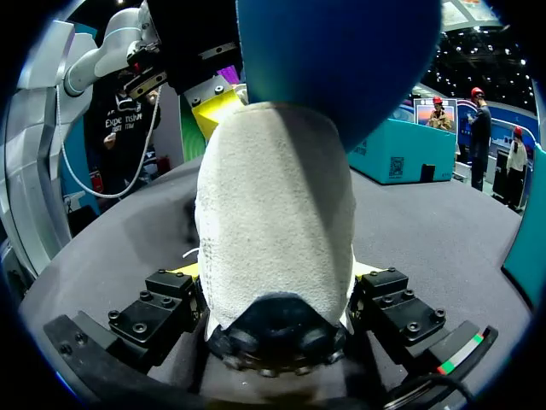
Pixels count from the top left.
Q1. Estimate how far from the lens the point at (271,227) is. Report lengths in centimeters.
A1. Roughly 5.6 cm from the viewpoint.

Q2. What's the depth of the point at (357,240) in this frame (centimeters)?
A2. The point at (357,240) sits about 18.1 cm away.

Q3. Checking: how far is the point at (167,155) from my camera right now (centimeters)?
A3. Looks like 376.2 cm.

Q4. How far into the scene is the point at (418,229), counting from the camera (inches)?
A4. I'd say 7.1 in.

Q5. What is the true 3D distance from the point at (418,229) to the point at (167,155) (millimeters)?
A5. The distance is about 4697 mm.

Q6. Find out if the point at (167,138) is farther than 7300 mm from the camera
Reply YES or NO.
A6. NO

